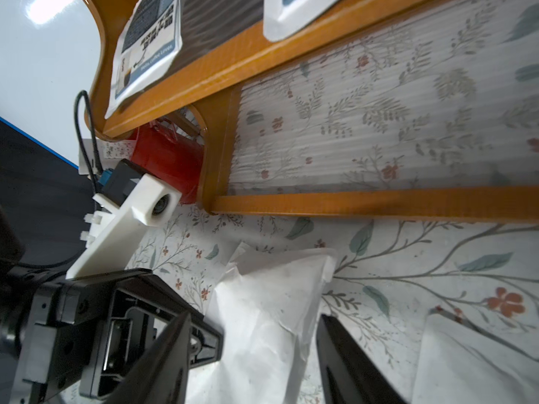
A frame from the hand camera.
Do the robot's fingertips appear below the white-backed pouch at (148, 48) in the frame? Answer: Yes.
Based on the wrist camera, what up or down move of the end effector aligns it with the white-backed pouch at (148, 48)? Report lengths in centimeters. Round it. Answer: 9 cm up.
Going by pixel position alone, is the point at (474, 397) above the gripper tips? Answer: No.
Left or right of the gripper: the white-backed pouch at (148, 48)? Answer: Left.
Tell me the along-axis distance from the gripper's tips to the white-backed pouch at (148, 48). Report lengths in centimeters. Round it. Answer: 14 cm.
